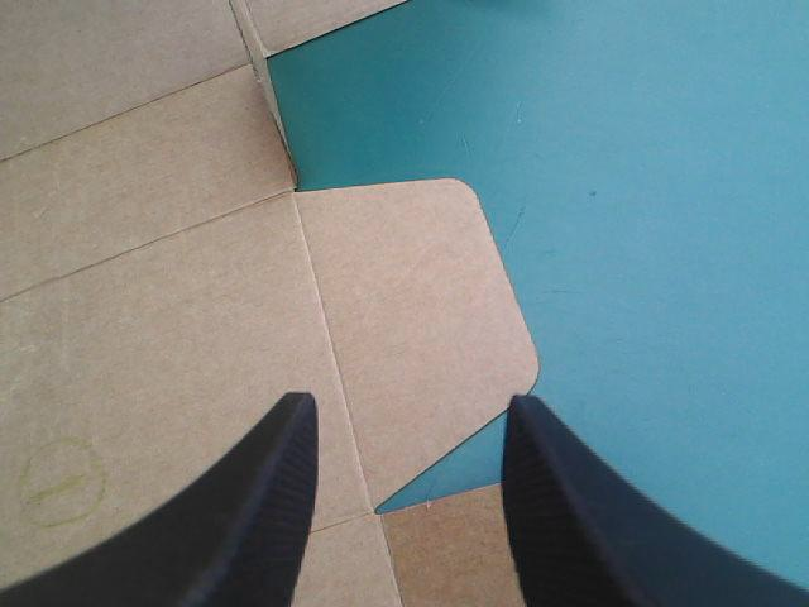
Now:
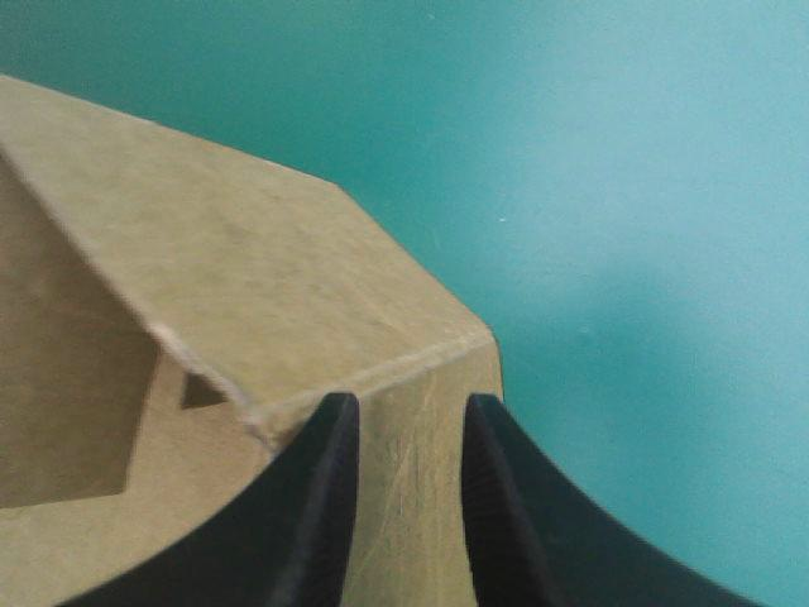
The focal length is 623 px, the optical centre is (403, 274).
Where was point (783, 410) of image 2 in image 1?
[763, 220]
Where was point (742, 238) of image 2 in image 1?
[707, 104]
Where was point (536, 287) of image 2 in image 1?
[554, 160]
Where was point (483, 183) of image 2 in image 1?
[503, 92]
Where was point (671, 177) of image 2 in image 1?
[648, 71]
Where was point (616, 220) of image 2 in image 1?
[611, 105]
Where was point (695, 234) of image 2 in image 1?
[673, 106]
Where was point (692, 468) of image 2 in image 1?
[701, 277]
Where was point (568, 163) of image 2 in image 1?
[568, 71]
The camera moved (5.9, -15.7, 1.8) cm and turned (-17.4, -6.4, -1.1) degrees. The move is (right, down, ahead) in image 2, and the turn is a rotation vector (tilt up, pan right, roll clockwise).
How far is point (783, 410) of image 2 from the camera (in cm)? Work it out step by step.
In image 1: (763, 220)
Lens distortion: small
Without the rotation = (763, 220) rotated by (17.4, 6.4, 1.1) degrees = (900, 14)
Shift in y = 14 − 410 = -396 px
Pixels from centre = 14 − 274 = -260 px
Depth = (focal length × move down − pixels from centre × move ahead) ÷ shift = (623 × (-15.7) − (-260) × 1.8) ÷ (-396) = (-9781.1 − (-468)) ÷ (-396) = -9313.1 ÷ (-396) = 23.5 cm
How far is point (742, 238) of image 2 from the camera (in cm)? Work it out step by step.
In image 1: (707, 104)
Lens distortion: small
Without the rotation = (707, 104) rotated by (17.4, 6.4, 1.1) degrees = (861, -139)
Shift in y = -139 − 238 = -377 px
Pixels from centre = -139 − 274 = -413 px
Depth = (focal length × move down − pixels from centre × move ahead) ÷ shift = (623 × (-15.7) − (-413) × 1.8) ÷ (-377) = (-9781.1 − (-743.4)) ÷ (-377) = -9037.7 ÷ (-377) = 24.0 cm
